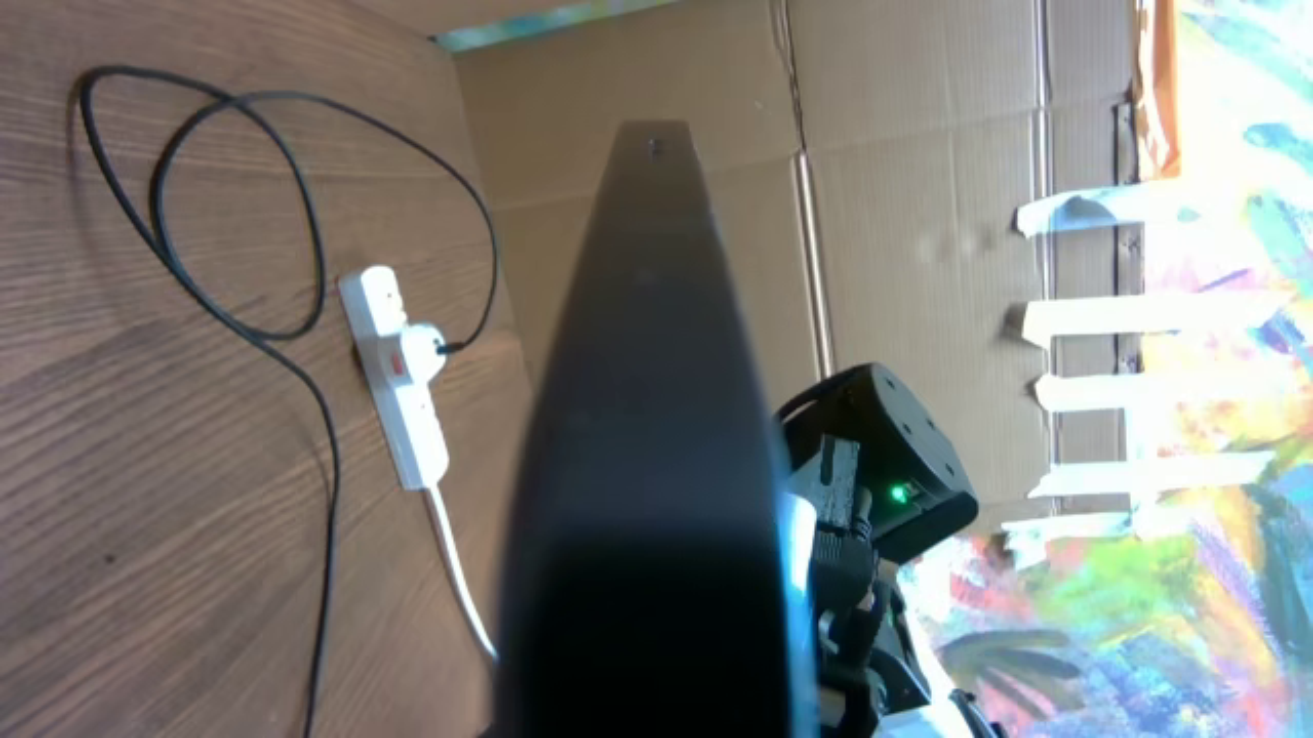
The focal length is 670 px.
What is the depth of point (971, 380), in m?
0.954
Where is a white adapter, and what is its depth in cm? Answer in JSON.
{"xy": [403, 361], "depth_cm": 56.7}
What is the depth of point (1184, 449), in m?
0.949
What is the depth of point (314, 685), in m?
0.470
